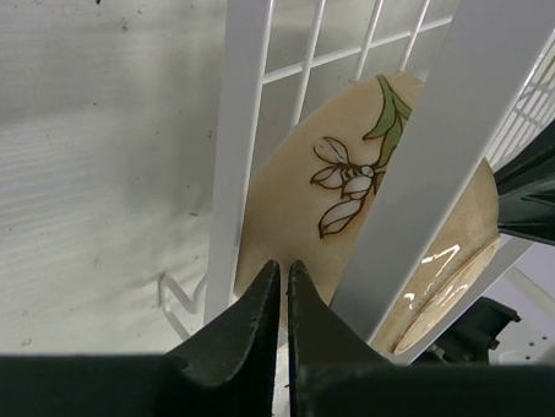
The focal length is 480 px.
Of point (119,14) and point (132,150), the one nearer the lens is point (119,14).
In this image, the depth of point (218,242) is roughly 176 millimetres.
Along the camera's viewing axis, point (147,172) is 193 millimetres out.
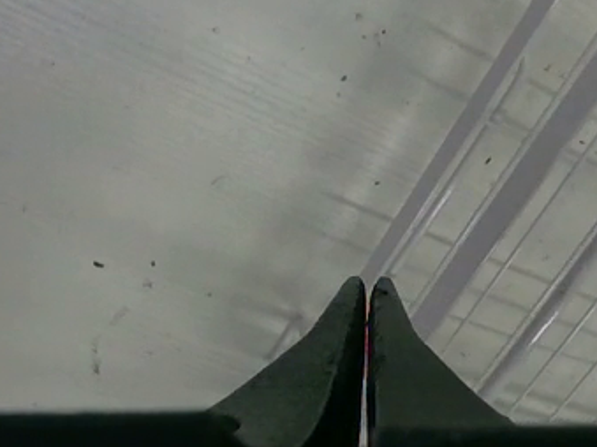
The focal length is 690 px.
Of point (147,205) and point (16,403), the one nearer the lens is point (147,205).
In this image, the depth of point (471,344) is roughly 363 millimetres.
Along the camera's viewing axis, point (171,205) is 307 millimetres out.
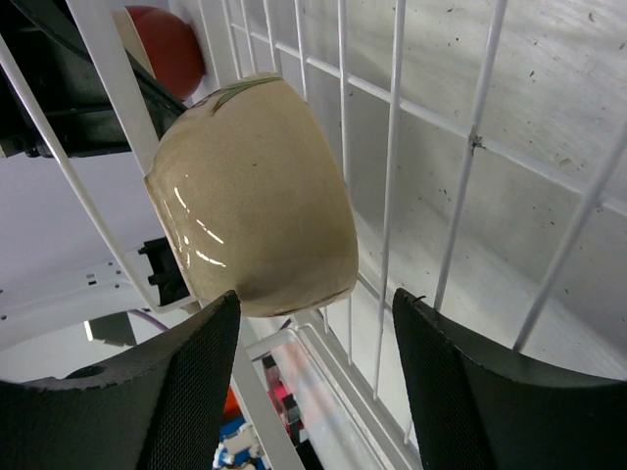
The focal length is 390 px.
Of point (115,54) and point (443,104), the one nearer the lens is point (443,104).
In this image, the depth of point (332,347) is roughly 240 millimetres.
Along the camera's viewing axis, point (487,244) is 152 millimetres out.
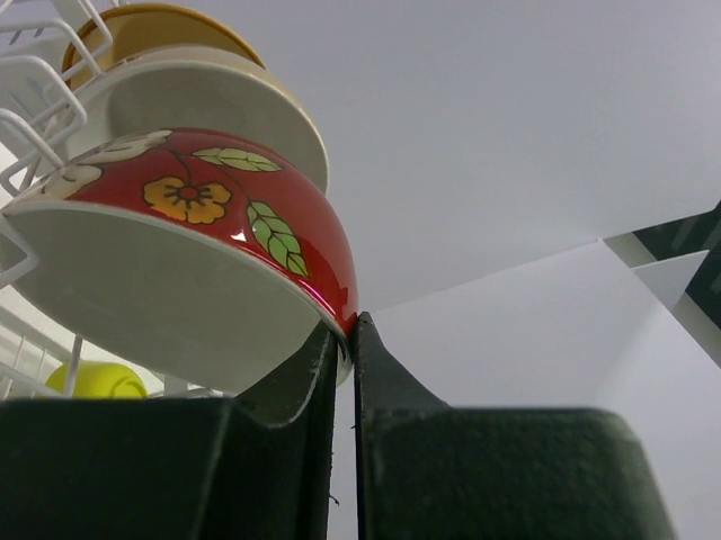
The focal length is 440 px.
Of point (519,507) and point (341,192), the one nearer the lens is point (519,507).
In this image, the depth of point (49,300) is roughly 152 millimetres.
Along the camera's viewing axis, point (215,339) is 190 millimetres out.
